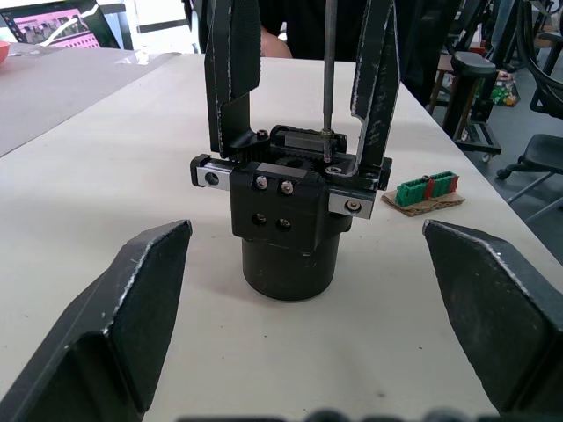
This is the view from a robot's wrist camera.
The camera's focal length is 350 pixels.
Compute the depth difference, pixel (274, 286) minus pixel (110, 373).
(A) 4.5cm (B) 21.9cm (C) 10.0cm
C

Relative to the camera, is pixel (165, 241) farther off than pixel (251, 207)?
(A) Yes (B) No
B

Given 10cm, is pixel (29, 317) nearer the camera than that?
(A) Yes (B) No
B

Pixel (238, 331) — depth?
(A) 26.7cm (B) 14.8cm
B

dist pixel (340, 207) to pixel (110, 373)?
(A) 9.4cm (B) 5.2cm
A

